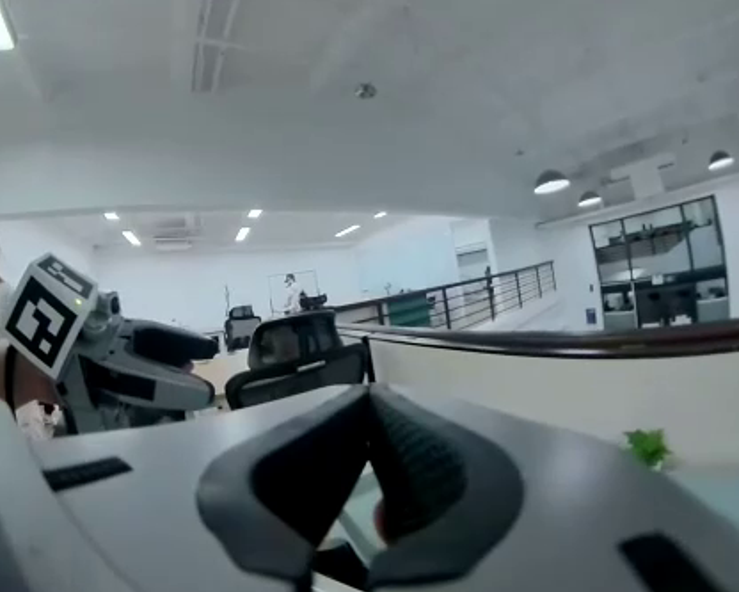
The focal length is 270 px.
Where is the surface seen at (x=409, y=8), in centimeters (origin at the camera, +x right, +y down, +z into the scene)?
(37.0, -255.8, 157.4)

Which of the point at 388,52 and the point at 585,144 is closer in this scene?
the point at 388,52

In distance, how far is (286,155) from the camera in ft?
8.573

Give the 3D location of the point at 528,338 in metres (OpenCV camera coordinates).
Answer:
(0.409, 0.121, 0.646)

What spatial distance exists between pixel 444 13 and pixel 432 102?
137.9 cm

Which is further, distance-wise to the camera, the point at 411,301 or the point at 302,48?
the point at 411,301

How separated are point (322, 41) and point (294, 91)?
0.751 metres

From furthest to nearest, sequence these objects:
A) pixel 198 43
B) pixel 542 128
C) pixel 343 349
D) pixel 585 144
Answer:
pixel 585 144 → pixel 542 128 → pixel 198 43 → pixel 343 349

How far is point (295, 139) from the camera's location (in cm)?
262.4

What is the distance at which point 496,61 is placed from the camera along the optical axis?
2.225 m

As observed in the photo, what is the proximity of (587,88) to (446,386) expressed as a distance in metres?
4.533

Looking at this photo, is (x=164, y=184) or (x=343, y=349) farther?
(x=164, y=184)

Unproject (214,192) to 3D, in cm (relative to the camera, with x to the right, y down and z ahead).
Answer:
(-155.9, -97.9, 231.6)

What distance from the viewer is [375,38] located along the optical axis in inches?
75.52

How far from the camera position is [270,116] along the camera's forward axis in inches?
95.76

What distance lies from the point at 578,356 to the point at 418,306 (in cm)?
341.6

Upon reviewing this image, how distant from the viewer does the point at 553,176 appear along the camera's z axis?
9.836 ft

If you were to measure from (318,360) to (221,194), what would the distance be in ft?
7.567

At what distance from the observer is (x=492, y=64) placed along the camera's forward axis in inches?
90.19

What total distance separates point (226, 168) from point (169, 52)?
1.253 m

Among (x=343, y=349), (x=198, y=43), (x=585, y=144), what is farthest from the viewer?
(x=585, y=144)

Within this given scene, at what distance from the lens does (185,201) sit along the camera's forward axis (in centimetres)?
219.2

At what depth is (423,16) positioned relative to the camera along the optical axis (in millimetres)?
1676
